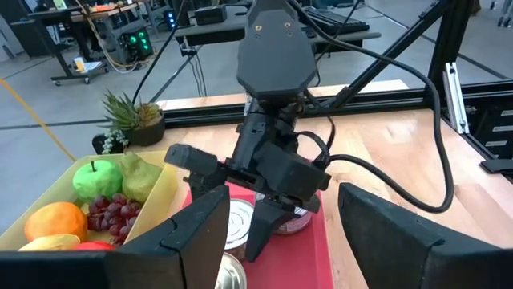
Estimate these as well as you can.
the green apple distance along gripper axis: 0.282 meters
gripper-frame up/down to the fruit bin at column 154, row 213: Down 0.167 meters
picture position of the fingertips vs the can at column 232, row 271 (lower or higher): Higher
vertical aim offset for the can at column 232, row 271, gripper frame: Down 0.143 meters
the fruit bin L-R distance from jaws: Left 0.165 meters
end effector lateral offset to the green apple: Left 0.272 meters
